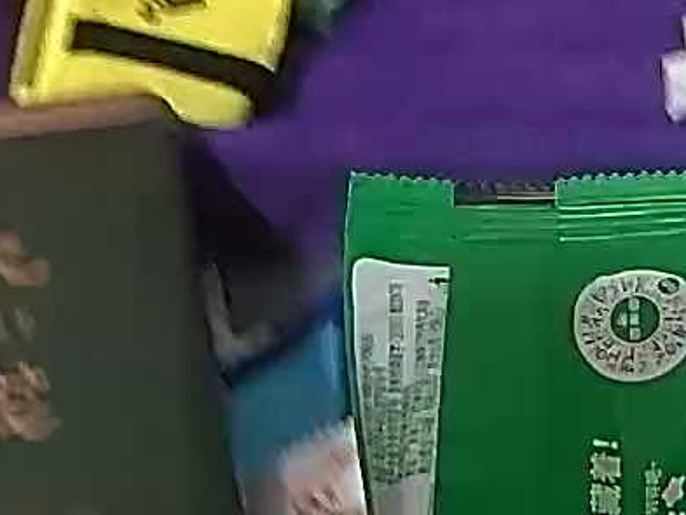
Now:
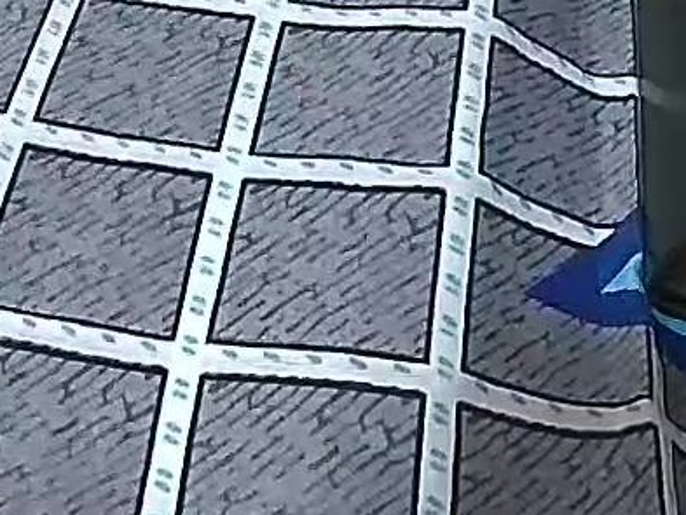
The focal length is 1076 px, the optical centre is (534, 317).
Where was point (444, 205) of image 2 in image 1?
out of view
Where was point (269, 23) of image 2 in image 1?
out of view
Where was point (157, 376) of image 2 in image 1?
out of view
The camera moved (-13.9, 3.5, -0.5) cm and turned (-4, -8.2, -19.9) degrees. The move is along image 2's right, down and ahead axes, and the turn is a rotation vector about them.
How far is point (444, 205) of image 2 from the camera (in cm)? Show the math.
Match in image 1: out of view, so can't triangulate
Estimated depth ≈ 19.0 cm
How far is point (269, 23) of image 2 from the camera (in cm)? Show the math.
Match in image 1: out of view, so can't triangulate
Estimated depth ≈ 20.6 cm
